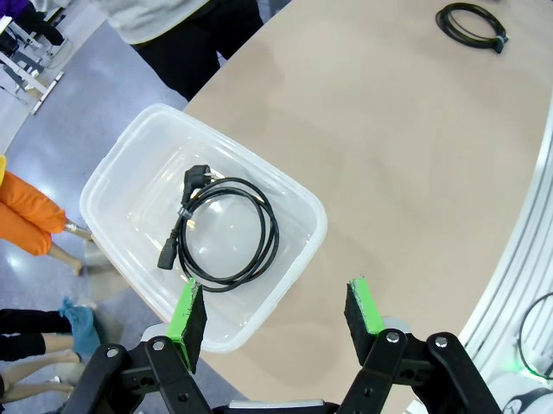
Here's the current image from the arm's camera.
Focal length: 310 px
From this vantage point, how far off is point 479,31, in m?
0.479 meters
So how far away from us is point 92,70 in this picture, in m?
2.170 meters
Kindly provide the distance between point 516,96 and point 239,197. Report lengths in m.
0.536 meters
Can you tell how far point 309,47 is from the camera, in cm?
54.5 centimeters
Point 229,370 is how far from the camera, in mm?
406 millimeters
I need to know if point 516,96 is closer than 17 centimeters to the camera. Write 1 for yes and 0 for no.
0
